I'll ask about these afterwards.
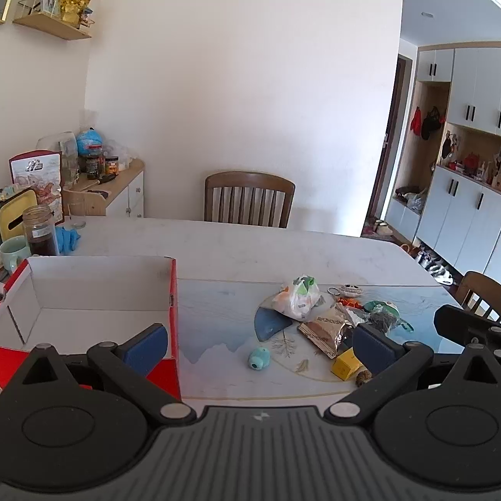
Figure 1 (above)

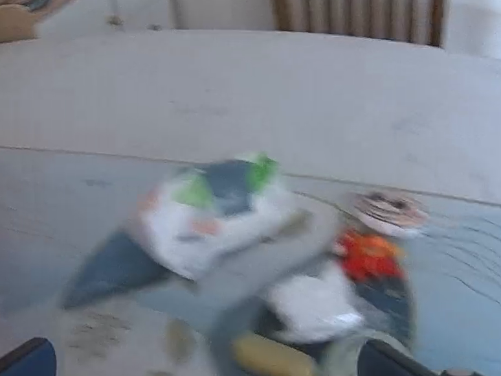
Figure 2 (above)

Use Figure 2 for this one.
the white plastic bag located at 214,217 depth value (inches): 13.1
